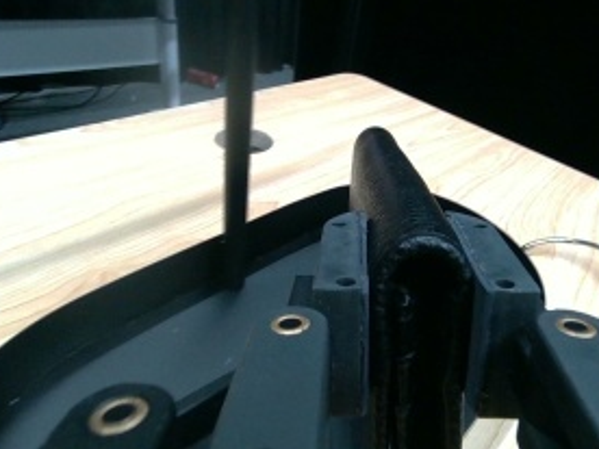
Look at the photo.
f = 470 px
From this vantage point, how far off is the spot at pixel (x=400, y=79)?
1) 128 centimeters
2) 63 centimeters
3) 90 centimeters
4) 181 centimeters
1
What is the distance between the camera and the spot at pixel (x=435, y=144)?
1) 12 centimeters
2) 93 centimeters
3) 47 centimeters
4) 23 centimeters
3
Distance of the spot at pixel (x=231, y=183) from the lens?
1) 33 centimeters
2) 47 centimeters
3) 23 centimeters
3
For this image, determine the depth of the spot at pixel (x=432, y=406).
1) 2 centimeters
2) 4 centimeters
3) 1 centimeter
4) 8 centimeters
4
